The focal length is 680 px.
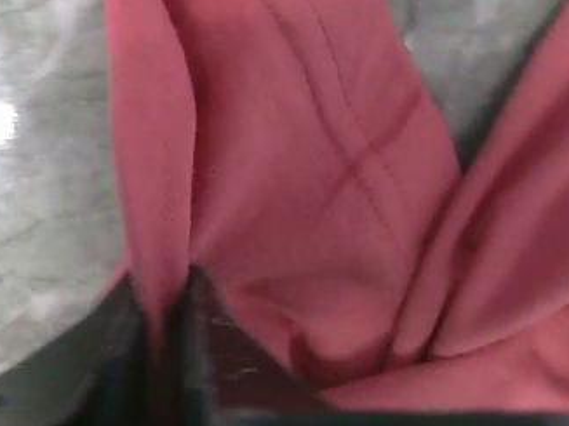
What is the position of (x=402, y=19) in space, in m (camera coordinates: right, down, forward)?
(0.023, -0.039, 0.139)

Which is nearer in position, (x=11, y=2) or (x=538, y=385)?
(x=11, y=2)

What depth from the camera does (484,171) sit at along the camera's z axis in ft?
0.498

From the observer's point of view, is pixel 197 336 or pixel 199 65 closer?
pixel 197 336

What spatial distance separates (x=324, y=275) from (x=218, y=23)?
6.0 cm

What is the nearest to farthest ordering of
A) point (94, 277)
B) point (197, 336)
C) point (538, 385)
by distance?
1. point (197, 336)
2. point (94, 277)
3. point (538, 385)

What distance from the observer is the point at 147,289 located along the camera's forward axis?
0.127 metres

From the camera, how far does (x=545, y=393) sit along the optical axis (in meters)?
0.177

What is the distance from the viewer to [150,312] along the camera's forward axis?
0.125m

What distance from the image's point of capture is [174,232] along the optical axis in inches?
5.30

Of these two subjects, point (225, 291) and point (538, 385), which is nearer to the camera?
point (225, 291)

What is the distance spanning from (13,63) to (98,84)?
0.017 metres

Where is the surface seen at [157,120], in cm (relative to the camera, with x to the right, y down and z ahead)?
(-2.5, -1.8, 12.9)

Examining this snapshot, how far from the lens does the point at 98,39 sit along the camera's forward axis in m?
0.126

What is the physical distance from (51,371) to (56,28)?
0.228ft

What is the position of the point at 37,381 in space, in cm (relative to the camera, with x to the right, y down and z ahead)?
(-3.0, 2.0, 8.0)

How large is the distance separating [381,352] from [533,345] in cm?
3.8

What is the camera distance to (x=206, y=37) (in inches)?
4.98

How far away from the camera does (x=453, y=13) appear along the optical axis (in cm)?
14.1

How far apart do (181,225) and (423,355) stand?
0.229 feet

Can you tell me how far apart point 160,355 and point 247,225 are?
3.4cm

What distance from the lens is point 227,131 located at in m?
0.133

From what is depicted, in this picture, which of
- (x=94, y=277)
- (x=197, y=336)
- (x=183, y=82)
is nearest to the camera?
(x=197, y=336)
